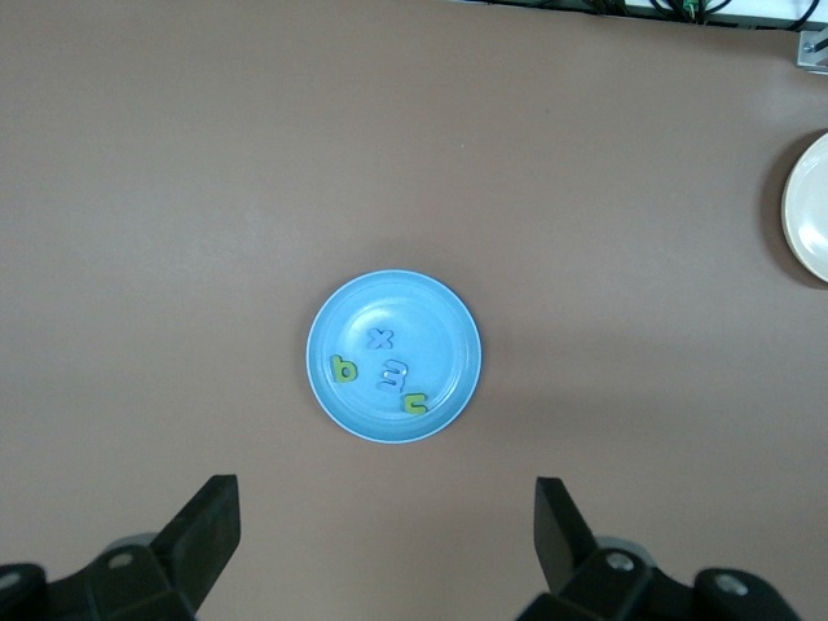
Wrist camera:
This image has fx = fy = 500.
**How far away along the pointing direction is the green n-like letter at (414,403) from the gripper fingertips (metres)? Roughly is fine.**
0.42 metres

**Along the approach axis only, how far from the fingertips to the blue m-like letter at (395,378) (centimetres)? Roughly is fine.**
43 centimetres

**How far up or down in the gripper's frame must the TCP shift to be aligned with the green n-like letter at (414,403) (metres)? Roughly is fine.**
Down by 0.08 metres

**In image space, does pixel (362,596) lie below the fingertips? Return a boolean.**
True

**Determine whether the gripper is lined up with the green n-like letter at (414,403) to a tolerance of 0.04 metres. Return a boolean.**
False

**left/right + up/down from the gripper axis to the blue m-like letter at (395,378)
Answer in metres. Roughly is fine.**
Left by 0.02 metres and down by 0.05 metres

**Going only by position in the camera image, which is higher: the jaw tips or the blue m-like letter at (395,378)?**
The blue m-like letter at (395,378)

